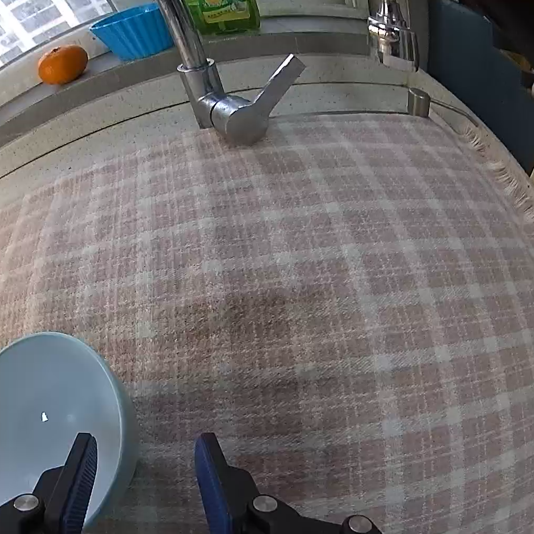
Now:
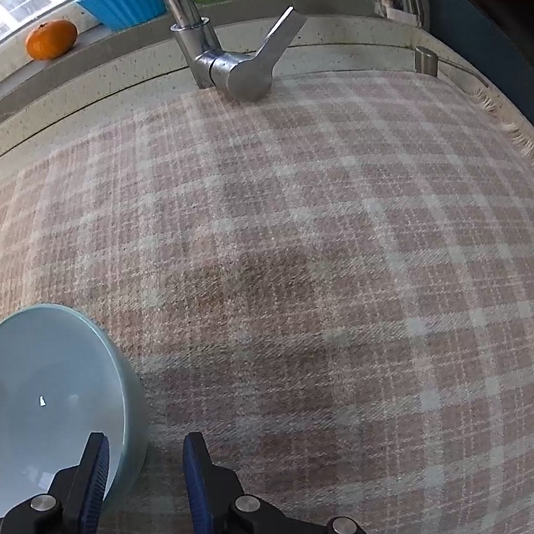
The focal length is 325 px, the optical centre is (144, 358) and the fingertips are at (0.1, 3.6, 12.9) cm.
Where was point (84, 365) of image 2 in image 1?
[83, 388]
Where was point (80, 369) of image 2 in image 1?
[79, 392]
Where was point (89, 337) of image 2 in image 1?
[89, 363]
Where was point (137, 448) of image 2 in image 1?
[128, 463]
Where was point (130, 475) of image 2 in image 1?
[121, 486]
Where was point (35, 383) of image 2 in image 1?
[40, 401]
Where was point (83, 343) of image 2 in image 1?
[83, 368]
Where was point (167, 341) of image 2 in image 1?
[157, 369]
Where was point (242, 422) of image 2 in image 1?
[221, 443]
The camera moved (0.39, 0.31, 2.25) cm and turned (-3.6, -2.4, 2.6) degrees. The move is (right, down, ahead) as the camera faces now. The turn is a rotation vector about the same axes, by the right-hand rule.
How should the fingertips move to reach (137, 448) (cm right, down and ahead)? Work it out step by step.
In image 1: (128, 463)
Lens distortion: small
Without the rotation = (128, 463) rotated by (3.6, 2.4, -2.6) degrees = (146, 441)
Parallax in x = 146 - 137 = 9 px, too small to triangulate
Estimated depth ≈ 11.6 cm
Right of the camera = (x - centre x) · depth / focal length = (137 - 144) · 11.6 / 325 = -0.2 cm
Down from the camera = (y - centre y) · depth / focal length = (448 - 358) · 11.6 / 325 = 3.2 cm
From the fingertips = (right, down, depth) - fingertips = (-0.2, 3.2, 11.6) - (0.1, 3.6, 12.9) = (-0.3, -0.4, -1.3) cm
Between the fingers? yes
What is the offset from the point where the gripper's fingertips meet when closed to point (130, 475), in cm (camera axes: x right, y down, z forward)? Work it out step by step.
In image 1: (121, 486)
Lens distortion: too large to triangulate
Estimated depth ≈ 11.5 cm
Right of the camera ≈ -0.5 cm
Down from the camera ≈ 4.3 cm
From the fingertips = (right, down, depth) - fingertips = (-0.5, 4.3, 11.5) - (0.1, 3.6, 12.9) = (-0.6, 0.7, -1.4) cm
Between the fingers? yes
